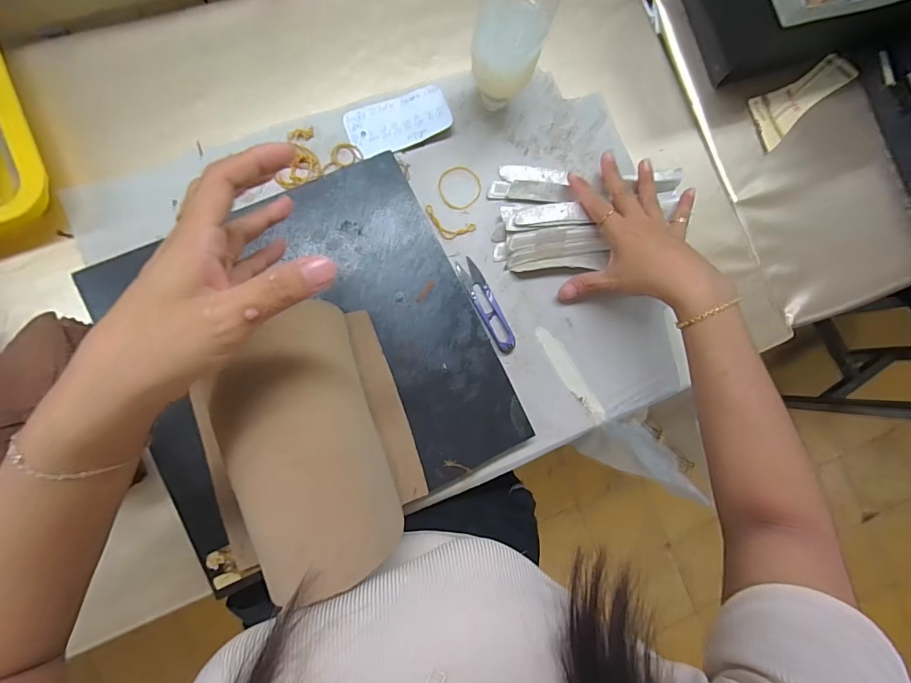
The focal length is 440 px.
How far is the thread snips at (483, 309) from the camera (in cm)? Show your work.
Opposite edges: (460, 257), (510, 353)
Actual span ≈ 10.9 cm
Apparent span = sqrt((510 - 460)^2 + (353 - 257)^2) = 108 px
Distance from the camera = focal length * actual span / apparent span = 440 * 10.9 / 108 = 44.4 cm
